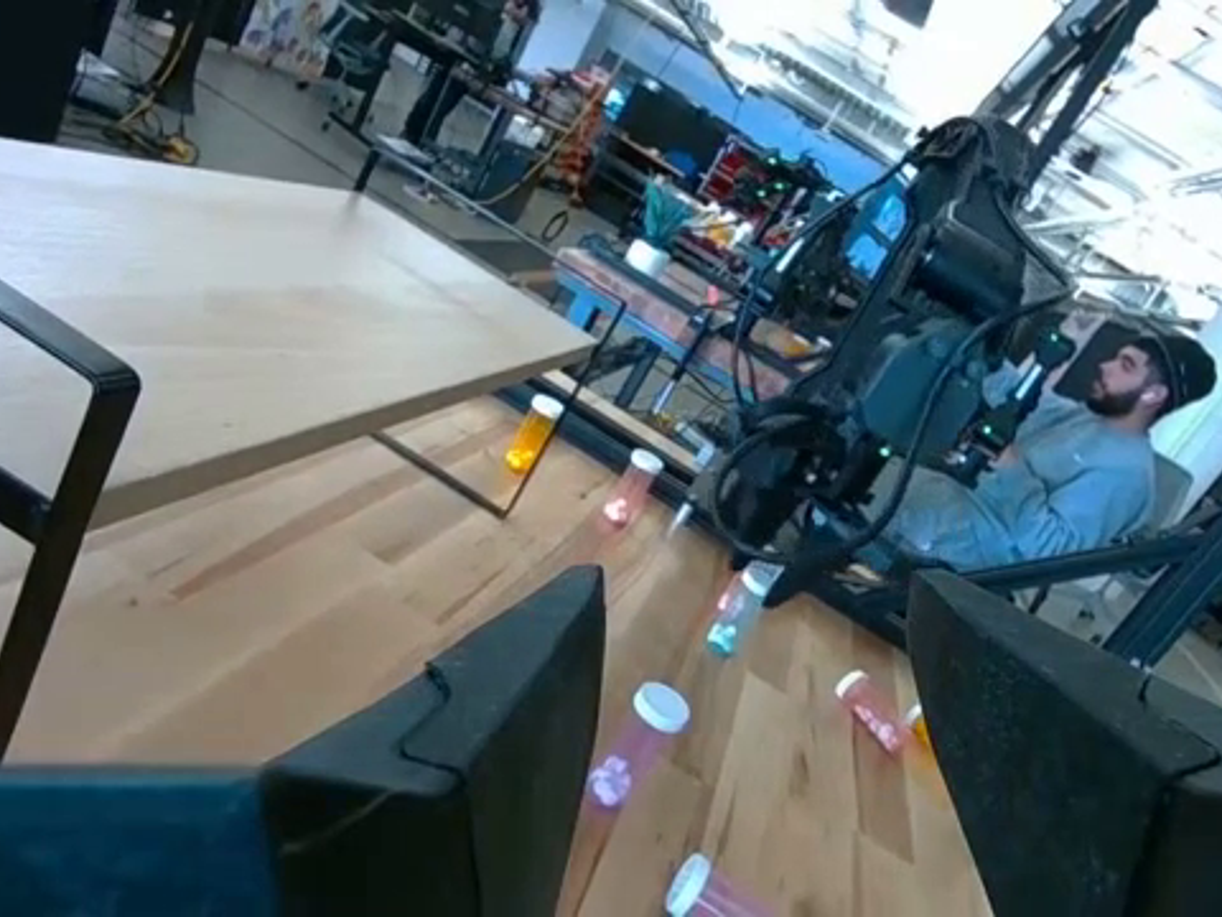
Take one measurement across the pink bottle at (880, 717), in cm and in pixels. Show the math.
Real size ≈ 6.4 cm
Edges: (844, 678), (902, 741)
Size in the image = sqrt((902 - 844)^2 + (741 - 678)^2) = 86 px
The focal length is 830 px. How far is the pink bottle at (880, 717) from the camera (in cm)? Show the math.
Distance from the camera = focal length * real size / size in the image = 830 * 6.4 / 86 = 61.8 cm
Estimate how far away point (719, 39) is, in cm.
432.1
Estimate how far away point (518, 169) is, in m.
4.89
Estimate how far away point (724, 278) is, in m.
2.21
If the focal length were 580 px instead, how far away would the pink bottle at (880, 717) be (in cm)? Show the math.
Distance from the camera = focal length * real size / size in the image = 580 * 6.4 / 86 = 43.2 cm
